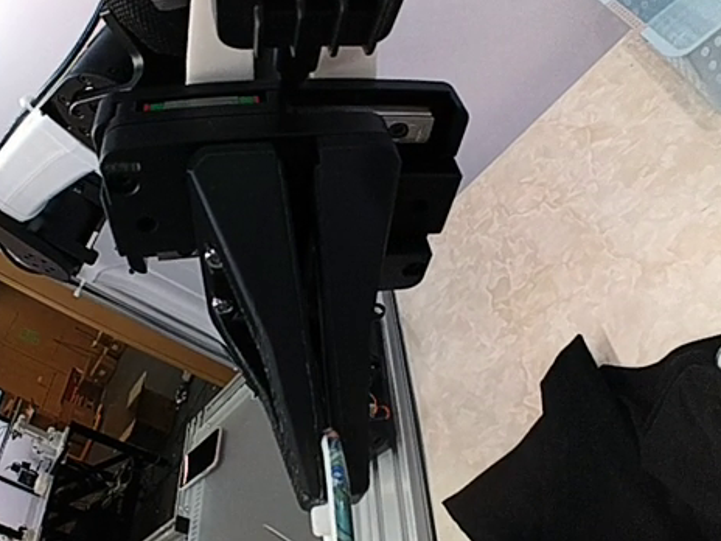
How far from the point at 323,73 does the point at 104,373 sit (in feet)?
17.36

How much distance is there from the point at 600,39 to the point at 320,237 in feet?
2.04

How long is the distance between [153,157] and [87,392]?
17.284 ft

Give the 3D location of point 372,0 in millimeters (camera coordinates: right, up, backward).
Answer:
(3, 49, -88)

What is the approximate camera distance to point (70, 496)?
3088mm

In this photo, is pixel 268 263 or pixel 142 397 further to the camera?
pixel 142 397

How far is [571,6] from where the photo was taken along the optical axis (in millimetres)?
549

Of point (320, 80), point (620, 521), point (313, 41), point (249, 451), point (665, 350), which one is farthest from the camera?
point (249, 451)

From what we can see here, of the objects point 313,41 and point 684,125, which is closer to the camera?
point 313,41

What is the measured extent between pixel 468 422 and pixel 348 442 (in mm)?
381

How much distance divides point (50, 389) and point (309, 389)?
5.36 m

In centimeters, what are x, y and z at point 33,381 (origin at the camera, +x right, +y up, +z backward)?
(-315.0, -103.6, -435.0)

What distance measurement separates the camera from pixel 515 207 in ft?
1.81

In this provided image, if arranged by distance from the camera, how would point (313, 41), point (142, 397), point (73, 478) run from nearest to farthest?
point (313, 41), point (73, 478), point (142, 397)

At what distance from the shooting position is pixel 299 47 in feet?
0.32

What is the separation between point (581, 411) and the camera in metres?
0.34

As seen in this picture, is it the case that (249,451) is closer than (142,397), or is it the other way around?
(249,451)

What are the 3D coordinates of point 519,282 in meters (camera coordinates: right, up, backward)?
(0.153, -0.010, -0.493)

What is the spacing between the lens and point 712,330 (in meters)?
0.31

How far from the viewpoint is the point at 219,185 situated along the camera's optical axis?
112mm

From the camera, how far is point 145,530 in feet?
9.58

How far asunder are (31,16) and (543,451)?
68.4 cm

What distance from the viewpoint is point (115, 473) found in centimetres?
327.3
